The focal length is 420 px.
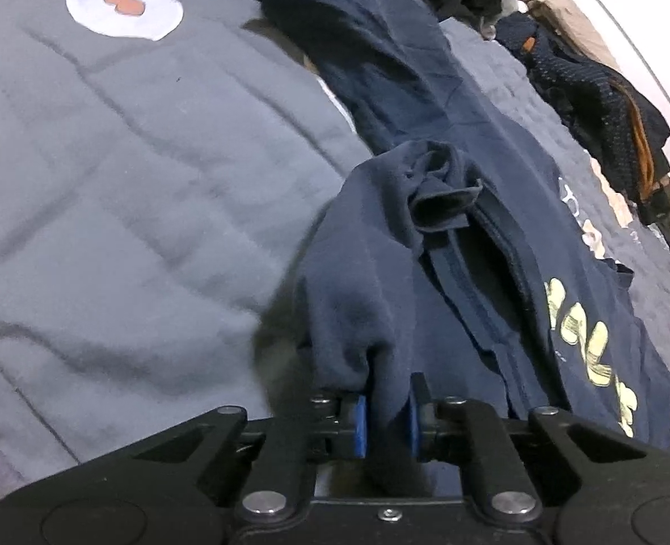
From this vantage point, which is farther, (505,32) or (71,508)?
(505,32)

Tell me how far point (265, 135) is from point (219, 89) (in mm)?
36

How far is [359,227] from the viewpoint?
0.154 metres

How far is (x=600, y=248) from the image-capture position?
486mm

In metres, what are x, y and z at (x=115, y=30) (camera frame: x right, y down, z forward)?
(-0.117, -0.122, 0.170)

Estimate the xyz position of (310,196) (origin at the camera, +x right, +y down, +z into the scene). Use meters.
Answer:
(-0.012, -0.037, 0.203)

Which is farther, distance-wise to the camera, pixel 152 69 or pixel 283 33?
pixel 283 33

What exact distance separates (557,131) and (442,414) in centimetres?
70.2

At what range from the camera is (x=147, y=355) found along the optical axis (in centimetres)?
12.9

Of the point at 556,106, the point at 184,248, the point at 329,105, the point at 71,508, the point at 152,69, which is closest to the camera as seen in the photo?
the point at 71,508

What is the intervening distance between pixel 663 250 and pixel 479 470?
1262mm

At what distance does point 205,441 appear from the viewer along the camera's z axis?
0.263ft

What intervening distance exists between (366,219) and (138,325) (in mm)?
95

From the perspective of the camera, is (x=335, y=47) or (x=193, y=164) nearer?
(x=193, y=164)

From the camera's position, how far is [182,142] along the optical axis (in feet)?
0.561

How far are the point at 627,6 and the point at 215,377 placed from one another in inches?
73.35

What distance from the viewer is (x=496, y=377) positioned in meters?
0.201

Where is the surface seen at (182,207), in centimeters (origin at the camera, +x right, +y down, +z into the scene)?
(-6.2, -2.6, 16.1)

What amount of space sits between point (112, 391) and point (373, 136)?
204 mm

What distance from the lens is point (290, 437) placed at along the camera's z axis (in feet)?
0.273

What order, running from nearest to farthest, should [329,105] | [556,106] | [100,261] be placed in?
[100,261]
[329,105]
[556,106]

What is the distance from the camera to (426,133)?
0.270 metres

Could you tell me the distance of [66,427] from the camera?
0.105 m
